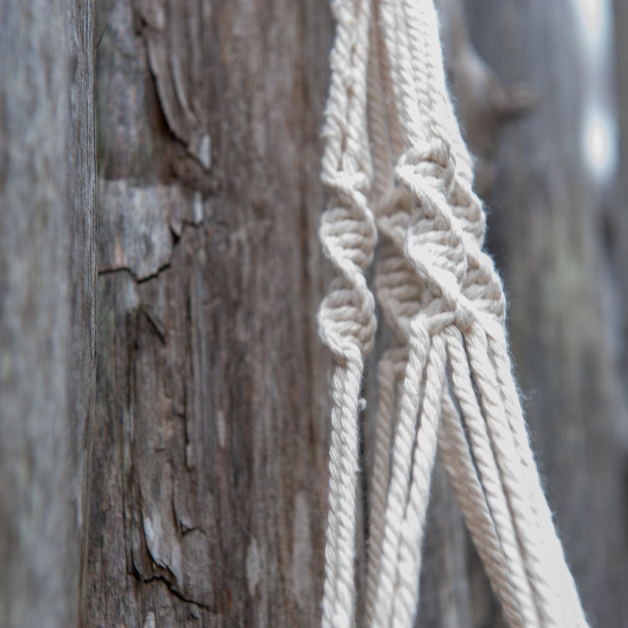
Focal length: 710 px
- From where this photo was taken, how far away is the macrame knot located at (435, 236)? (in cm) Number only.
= 21.4
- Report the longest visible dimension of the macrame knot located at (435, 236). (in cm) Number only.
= 5.5
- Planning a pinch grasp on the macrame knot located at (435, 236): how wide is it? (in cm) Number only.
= 1.7
